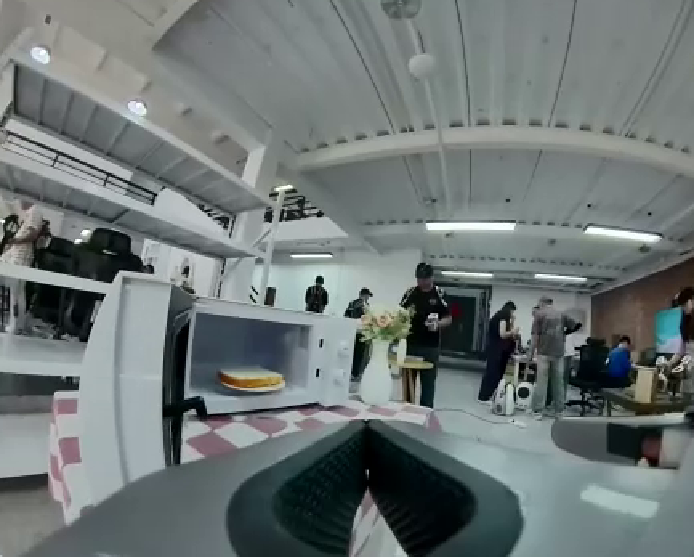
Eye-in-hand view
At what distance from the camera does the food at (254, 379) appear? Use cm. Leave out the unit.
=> 51
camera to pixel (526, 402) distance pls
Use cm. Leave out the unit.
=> 256
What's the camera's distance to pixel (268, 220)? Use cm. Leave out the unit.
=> 535
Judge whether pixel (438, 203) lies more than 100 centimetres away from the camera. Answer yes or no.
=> yes
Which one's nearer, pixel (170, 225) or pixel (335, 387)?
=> pixel (335, 387)
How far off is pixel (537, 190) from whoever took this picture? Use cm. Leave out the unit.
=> 238
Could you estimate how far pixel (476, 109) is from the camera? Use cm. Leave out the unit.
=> 171
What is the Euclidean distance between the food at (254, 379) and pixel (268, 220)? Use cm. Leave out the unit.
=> 531
